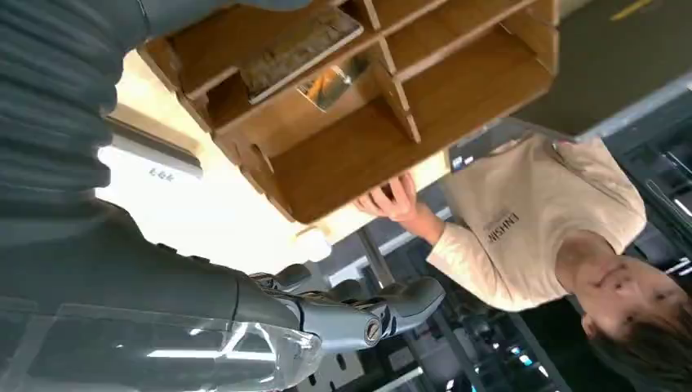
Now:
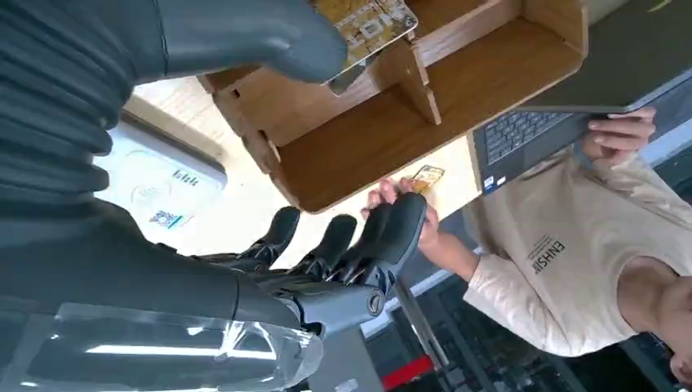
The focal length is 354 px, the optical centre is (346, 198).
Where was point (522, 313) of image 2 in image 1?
[477, 275]
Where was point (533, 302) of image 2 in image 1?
[486, 266]
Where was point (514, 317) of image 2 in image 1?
[470, 278]
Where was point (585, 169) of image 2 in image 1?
[549, 144]
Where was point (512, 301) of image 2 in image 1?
[468, 265]
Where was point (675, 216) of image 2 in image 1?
[617, 193]
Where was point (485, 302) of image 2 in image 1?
[445, 264]
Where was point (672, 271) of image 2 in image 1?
[607, 243]
